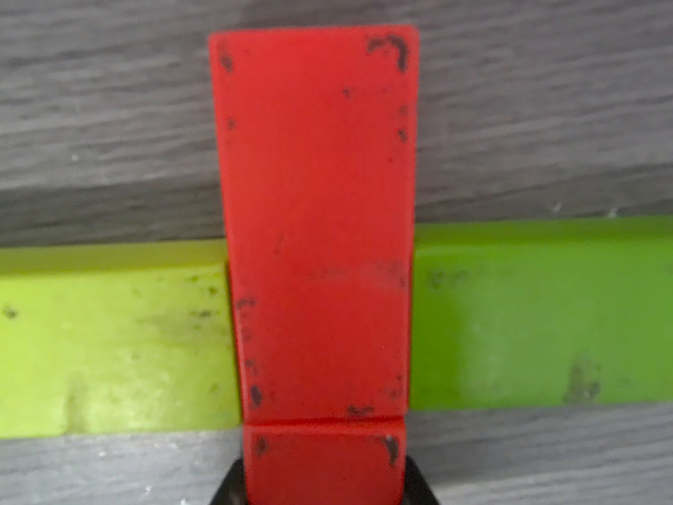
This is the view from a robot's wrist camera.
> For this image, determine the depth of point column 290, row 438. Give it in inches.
2.9 in
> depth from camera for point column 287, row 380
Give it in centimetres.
7.1 cm
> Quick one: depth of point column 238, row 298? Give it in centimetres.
6.7 cm
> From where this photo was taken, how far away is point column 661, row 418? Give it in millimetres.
96 mm
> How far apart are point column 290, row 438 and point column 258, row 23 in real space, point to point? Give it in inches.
2.6 in
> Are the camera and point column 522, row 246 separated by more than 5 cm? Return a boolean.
True
